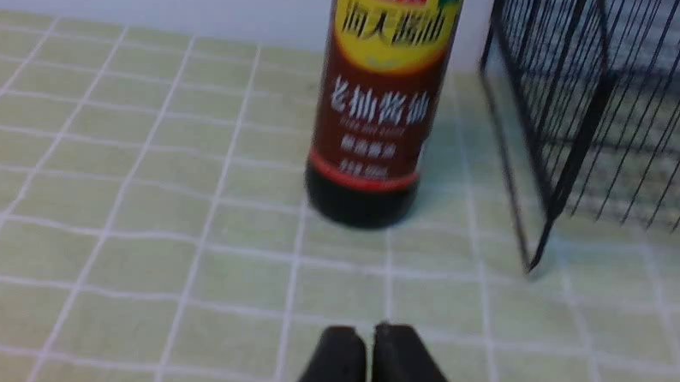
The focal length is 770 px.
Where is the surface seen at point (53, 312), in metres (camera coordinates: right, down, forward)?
(-0.126, 0.054, 0.345)

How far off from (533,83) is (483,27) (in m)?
0.061

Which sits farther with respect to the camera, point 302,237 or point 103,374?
point 302,237

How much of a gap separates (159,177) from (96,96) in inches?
3.68

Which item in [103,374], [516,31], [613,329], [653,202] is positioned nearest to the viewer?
[103,374]

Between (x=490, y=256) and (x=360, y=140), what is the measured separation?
10.0 centimetres

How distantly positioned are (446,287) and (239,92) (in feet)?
0.686

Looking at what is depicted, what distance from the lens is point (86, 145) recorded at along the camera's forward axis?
0.448m

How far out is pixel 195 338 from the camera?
1.133 ft

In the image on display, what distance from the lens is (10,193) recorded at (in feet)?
1.328

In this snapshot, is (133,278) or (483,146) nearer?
(133,278)

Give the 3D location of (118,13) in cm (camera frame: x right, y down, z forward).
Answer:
(-16.2, -13.0, 57.2)

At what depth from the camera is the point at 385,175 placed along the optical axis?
40.0cm

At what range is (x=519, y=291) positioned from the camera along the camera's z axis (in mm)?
401

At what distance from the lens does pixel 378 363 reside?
0.339ft

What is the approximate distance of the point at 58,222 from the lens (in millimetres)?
392

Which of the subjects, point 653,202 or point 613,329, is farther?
point 653,202

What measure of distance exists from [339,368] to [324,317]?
27.2 cm

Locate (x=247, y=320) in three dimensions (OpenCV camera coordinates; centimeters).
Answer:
(-4.3, 6.0, 35.9)

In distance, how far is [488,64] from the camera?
588 millimetres

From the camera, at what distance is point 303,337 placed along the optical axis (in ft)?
1.168

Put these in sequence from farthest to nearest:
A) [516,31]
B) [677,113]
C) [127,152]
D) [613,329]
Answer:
[677,113] > [516,31] > [127,152] > [613,329]

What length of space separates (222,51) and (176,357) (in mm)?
287
